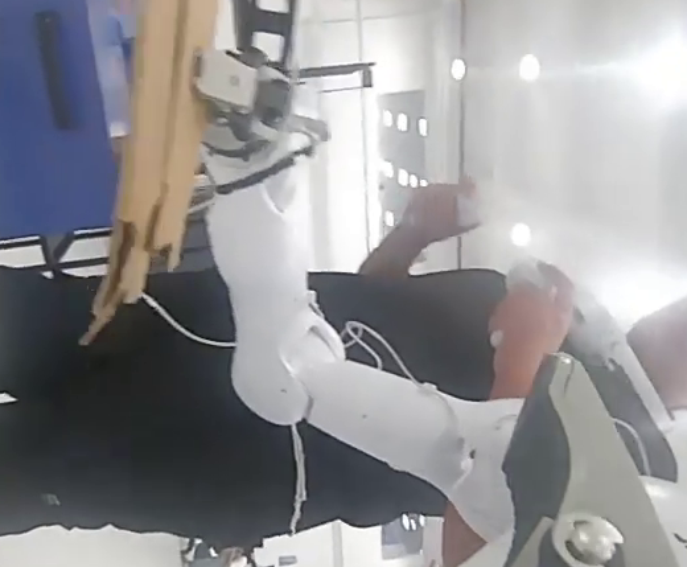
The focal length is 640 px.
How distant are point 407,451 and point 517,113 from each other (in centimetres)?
715.3

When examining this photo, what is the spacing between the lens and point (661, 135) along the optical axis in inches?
227.31

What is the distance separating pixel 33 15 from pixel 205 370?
1.618 ft

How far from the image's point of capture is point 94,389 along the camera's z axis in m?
0.839

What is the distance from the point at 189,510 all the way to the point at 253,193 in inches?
20.02

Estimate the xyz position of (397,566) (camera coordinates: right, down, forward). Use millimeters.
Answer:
(574, 2957, 6585)

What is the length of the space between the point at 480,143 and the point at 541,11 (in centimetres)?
149.4

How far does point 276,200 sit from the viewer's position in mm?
544

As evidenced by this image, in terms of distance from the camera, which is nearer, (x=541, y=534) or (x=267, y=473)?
(x=541, y=534)

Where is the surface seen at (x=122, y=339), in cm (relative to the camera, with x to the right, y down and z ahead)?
(-31.0, 7.7, 85.8)

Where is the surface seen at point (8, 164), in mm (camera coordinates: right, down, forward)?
(-426, -156, 763)

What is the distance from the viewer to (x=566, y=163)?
6.791 meters

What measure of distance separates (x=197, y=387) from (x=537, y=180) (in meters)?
6.813

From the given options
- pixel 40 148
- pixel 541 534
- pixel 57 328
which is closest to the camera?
pixel 541 534

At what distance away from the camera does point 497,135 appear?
7608 mm

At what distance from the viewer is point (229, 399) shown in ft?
2.695

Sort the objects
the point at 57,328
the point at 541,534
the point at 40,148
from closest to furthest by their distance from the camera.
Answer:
the point at 541,534 < the point at 40,148 < the point at 57,328

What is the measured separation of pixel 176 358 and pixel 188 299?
0.280ft

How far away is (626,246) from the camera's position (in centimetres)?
622.5

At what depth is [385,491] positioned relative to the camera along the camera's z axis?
82.5 cm

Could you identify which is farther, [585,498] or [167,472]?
[167,472]

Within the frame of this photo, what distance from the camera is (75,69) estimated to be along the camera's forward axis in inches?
30.10

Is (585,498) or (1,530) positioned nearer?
(585,498)
